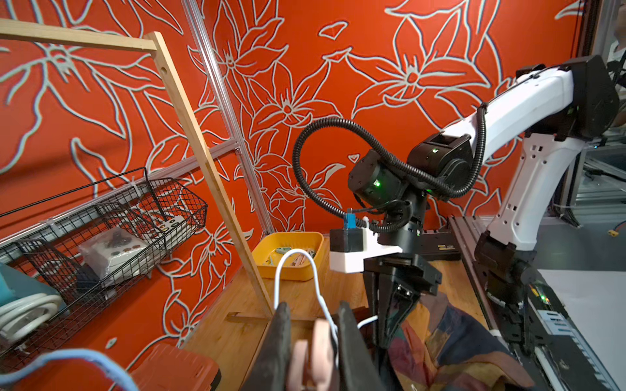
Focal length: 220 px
- What's the camera's distance to the pink clothespin at 318,352?
Options: 7.1cm | 13.6cm | 26.4cm | 51.0cm
- 7.1cm
- is the spot at 458,183 nearer to camera compared to the spot at 343,233
Options: Yes | No
- No
- What is the depth separation between the spot at 369,167 and the spot at 175,183, the farther of the two?
Options: 32.3cm | 21.3cm | 74.1cm | 48.9cm
- 32.3cm
- Can you tell me which is farther away, the spot at 377,281 or the spot at 566,149?
Options: the spot at 377,281 | the spot at 566,149
- the spot at 566,149
- How far is the spot at 458,183 away from the pink clothespin at 318,352?
Options: 18.6cm | 12.0cm | 29.1cm | 7.7cm
- 29.1cm
- I want to know how far the spot at 202,337 is from the camera.
Options: 58.0cm | 333.6cm | 186.2cm | 103.9cm
- 58.0cm
- What distance separates the spot at 369,167 from the spot at 343,233?
Options: 7.1cm | 14.0cm | 10.0cm | 19.7cm
- 10.0cm
